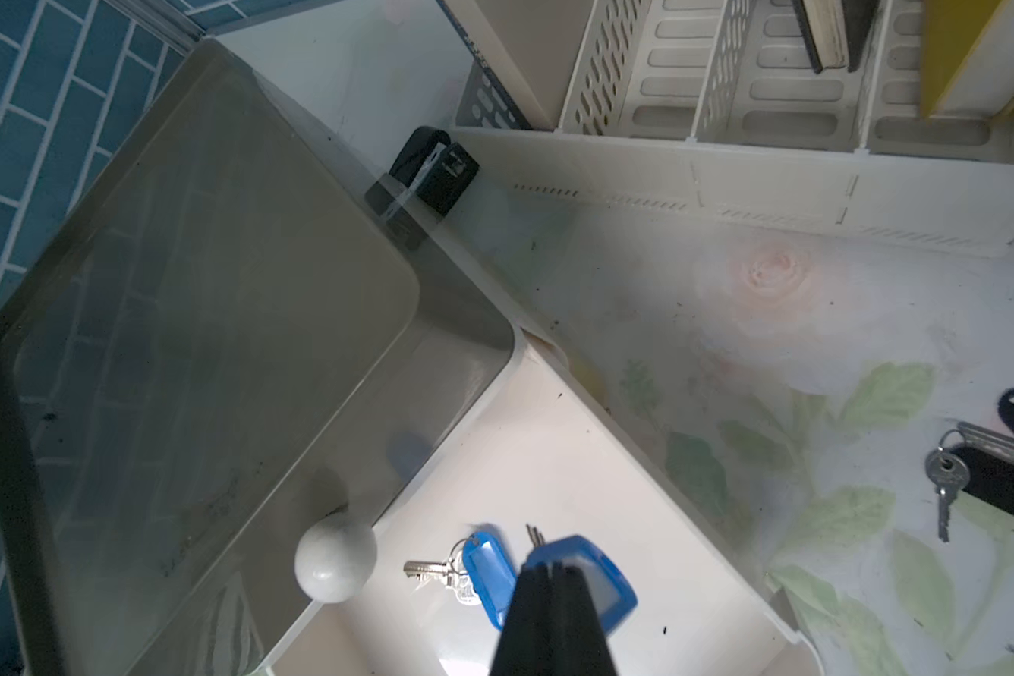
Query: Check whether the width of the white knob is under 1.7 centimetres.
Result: nope
